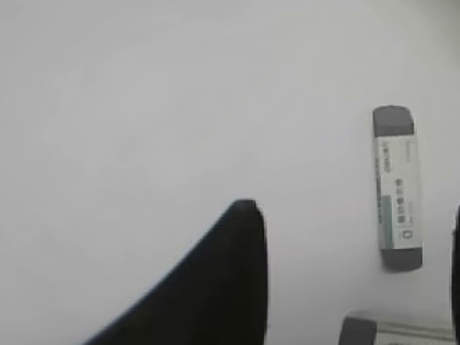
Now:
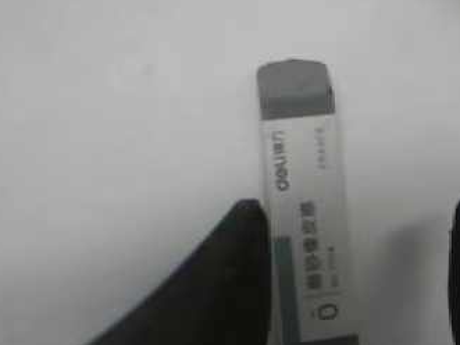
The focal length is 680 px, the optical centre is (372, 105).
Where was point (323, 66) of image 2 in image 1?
[408, 110]
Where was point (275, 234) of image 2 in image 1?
[383, 194]
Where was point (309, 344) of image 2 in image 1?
[397, 250]
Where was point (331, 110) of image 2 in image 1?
[413, 133]
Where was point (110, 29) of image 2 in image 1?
[302, 87]
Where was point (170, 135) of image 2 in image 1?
[330, 142]
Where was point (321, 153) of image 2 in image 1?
[407, 155]
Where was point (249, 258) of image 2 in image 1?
on the gripper
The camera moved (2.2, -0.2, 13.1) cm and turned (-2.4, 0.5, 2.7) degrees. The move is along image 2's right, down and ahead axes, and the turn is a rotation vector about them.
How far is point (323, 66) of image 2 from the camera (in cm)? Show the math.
In image 1: (408, 110)
Lens distortion: small
With the camera's turn undone = (408, 110) rotated by (2.4, -0.5, -2.7) degrees = (402, 80)
Parallax in x = 402 - 323 = 79 px
Pixels from centre = 402 - 372 = 30 px
Depth = (focal length × move right - pixels from centre × move ahead) / parallax = (680 × 2.2 - 30 × 13.1) / 79 = (1496 - 393) / 79 = 1103 / 79 = 14.0 cm
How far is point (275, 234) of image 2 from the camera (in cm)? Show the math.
In image 1: (383, 194)
Lens distortion: small
With the camera's turn undone = (383, 194) rotated by (2.4, -0.5, -2.7) degrees = (381, 165)
Parallax in x = 381 - 275 = 106 px
Pixels from centre = 381 - 372 = 9 px
Depth = (focal length × move right - pixels from centre × move ahead) / parallax = (680 × 2.2 - 9 × 13.1) / 106 = (1496 - 117.9) / 106 = 1378.1 / 106 = 13.0 cm
